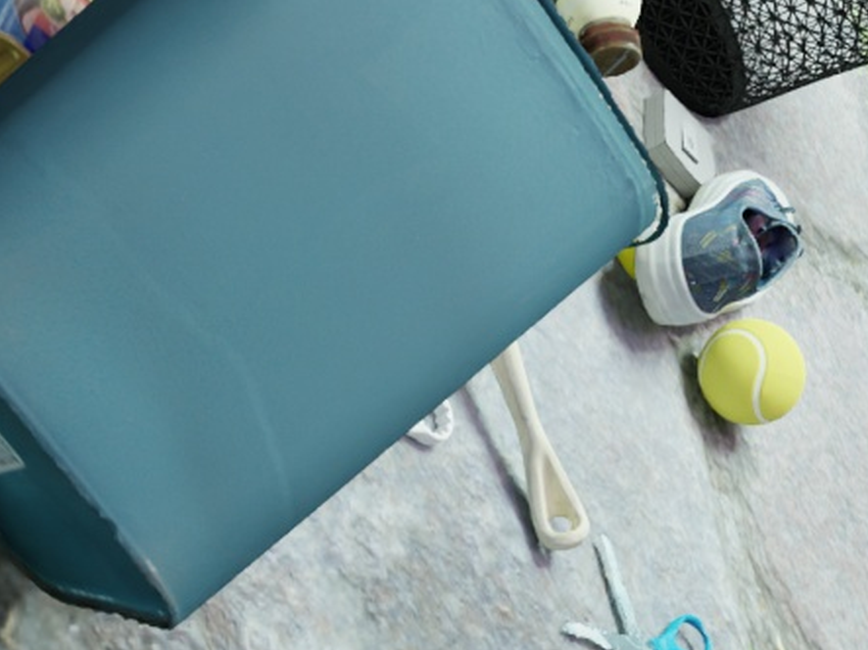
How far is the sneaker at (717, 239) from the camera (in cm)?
114.4
